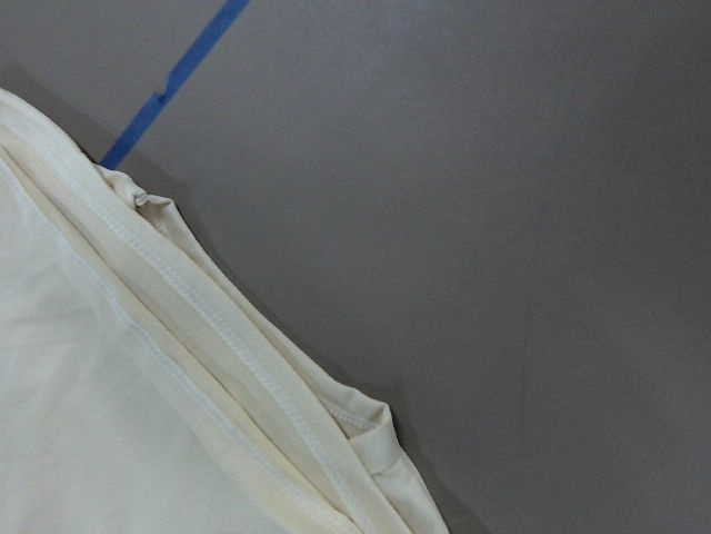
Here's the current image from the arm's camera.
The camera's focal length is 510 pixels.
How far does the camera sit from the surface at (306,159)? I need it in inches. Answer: 9.7 inches.
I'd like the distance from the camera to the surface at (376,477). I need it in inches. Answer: 9.6 inches.
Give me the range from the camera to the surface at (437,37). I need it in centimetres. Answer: 22.9 centimetres.
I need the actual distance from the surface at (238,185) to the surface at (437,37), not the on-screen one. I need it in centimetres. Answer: 11.7 centimetres.
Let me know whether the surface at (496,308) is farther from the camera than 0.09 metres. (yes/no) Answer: Yes.
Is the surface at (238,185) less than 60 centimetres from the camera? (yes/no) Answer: Yes.
